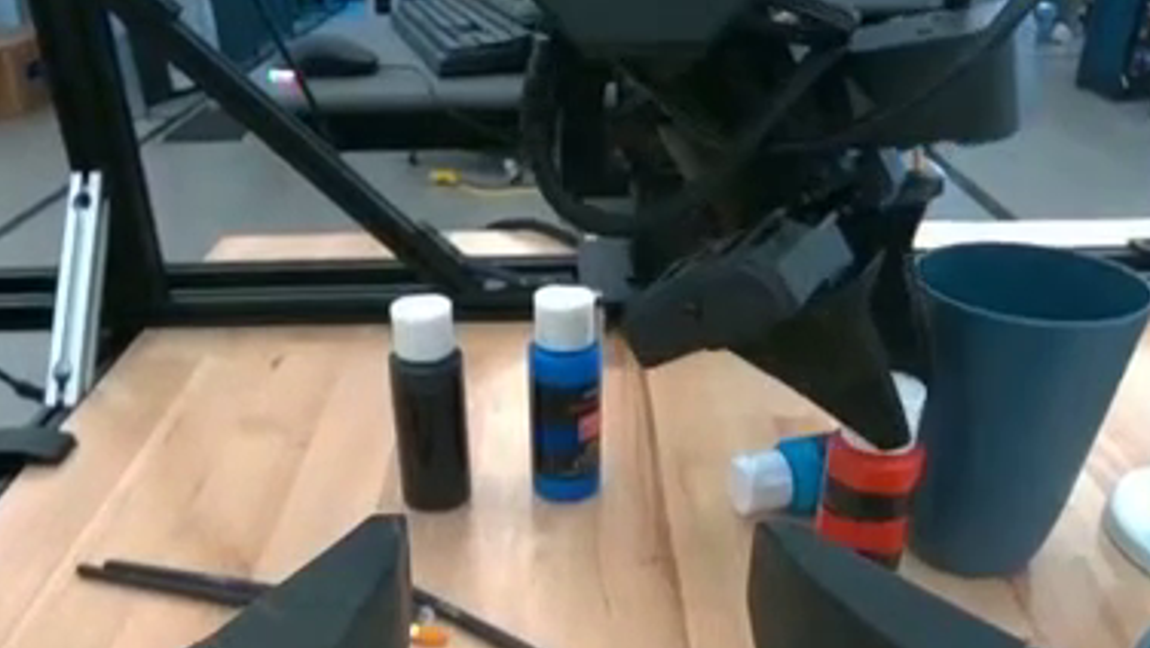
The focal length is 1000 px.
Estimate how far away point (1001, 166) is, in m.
3.54
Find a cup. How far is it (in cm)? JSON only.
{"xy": [1050, 349], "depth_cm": 34.3}
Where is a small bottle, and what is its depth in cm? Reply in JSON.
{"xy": [426, 362], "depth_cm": 43.5}
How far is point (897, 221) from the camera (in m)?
0.35
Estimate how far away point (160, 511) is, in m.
0.48
